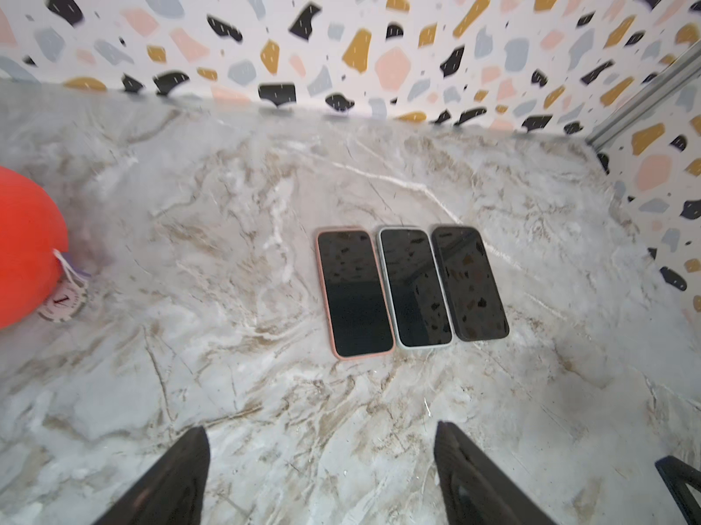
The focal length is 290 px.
distance camera the surface at (669, 197)
I need it in centimetres. 60 cm.
Of the surface at (559, 505) and the surface at (477, 148), which has the smaller depth? The surface at (559, 505).
Which is nearer to us in this shot, the surface at (332, 124) or the surface at (398, 508)? The surface at (398, 508).
Find the real distance, not the image one, between the surface at (461, 416) and the surface at (559, 505). I need it in centimetres. 13 cm.
Checking: how far is the surface at (374, 315) from my camera right now? I need it in centimetres. 35 cm.
Checking: how far is the surface at (461, 416) from my camera right now? I need it in centimetres. 34 cm.
